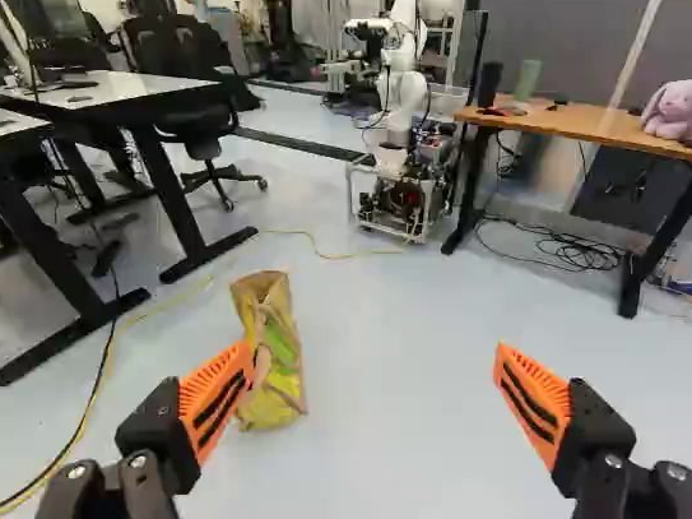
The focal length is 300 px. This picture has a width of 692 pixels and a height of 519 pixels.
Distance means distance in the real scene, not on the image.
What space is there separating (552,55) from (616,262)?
1.138 meters

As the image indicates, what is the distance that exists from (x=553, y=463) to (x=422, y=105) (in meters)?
1.652

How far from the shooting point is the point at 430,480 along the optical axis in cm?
80.7

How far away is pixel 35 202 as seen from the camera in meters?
2.488

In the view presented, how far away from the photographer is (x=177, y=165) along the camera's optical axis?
2920 millimetres

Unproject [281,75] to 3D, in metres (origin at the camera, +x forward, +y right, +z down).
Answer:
(6.688, -1.298, -3.738)

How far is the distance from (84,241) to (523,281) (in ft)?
8.267

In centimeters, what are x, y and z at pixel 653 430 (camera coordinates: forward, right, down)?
(83.5, 99.0, 54.8)

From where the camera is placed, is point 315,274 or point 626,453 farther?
point 315,274

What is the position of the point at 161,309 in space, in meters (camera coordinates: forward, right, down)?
(1.443, -0.836, 0.230)

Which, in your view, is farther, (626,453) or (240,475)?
(240,475)

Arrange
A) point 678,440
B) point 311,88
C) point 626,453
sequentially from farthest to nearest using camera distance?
point 311,88
point 678,440
point 626,453

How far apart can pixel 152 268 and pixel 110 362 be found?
2.010 ft

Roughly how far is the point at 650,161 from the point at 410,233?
121.3 cm

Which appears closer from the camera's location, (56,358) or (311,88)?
(56,358)

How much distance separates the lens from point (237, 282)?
1.067 meters

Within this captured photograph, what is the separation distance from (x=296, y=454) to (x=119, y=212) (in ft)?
7.084

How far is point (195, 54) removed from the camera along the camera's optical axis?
5.766 ft

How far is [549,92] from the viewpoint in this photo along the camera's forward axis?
1621 mm

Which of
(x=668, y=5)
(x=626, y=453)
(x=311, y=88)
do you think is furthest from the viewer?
(x=311, y=88)

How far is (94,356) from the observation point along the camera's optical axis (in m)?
1.247

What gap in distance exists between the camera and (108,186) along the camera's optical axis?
2.577 meters

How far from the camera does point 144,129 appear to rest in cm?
125.4
